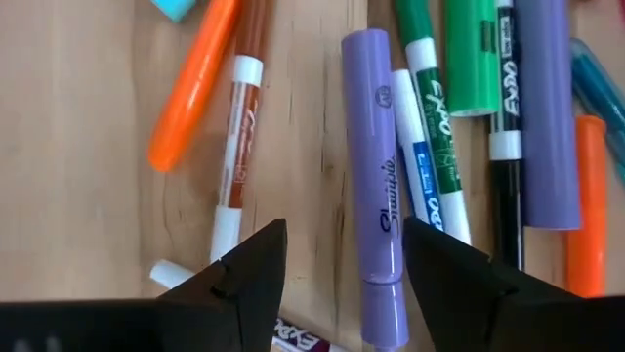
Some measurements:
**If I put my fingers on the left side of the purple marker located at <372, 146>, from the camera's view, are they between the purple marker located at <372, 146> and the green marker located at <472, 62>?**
no

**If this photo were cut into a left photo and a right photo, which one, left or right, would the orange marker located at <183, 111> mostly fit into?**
left

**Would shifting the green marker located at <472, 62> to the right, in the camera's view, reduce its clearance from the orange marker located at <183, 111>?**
no

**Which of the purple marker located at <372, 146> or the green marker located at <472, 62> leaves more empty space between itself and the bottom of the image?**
the green marker

